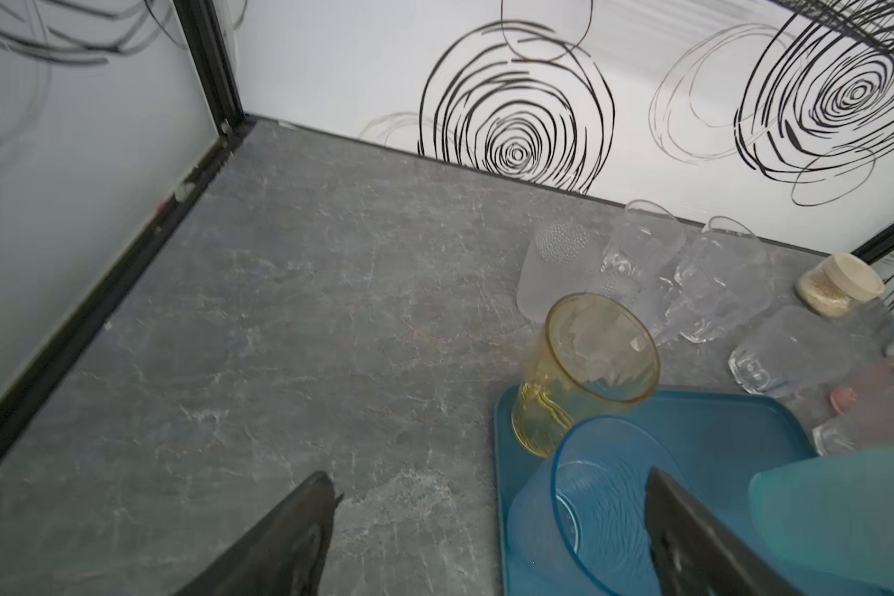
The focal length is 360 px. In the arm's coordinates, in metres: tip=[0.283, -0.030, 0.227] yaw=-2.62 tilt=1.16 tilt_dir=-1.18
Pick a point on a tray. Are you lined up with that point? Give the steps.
Tray: pixel (728, 436)
Spot straight below the gripper: (400, 553)
Gap right in the image ≈ 0.345 m
Gap up in the image ≈ 0.101 m
Image right, in the arm's axes = (cos(yaw), sin(yaw)) = (cos(-2.62), sin(-2.62)) = (-0.867, -0.498)
Image up, in the arm's axes = (-sin(yaw), cos(yaw)) = (0.498, -0.867)
Move = gap right × image right + gap up × image up = 0.345 × (-0.867, -0.498) + 0.101 × (0.498, -0.867) = (-0.249, -0.259) m
Target = tip + move = (0.283, -0.030) + (-0.249, -0.259) = (0.034, -0.289) m
Length of the move = √((-0.249)² + (-0.259)²) = 0.359 m
Lined up (within 0.02 m)? 0.359 ≥ 0.02, so no
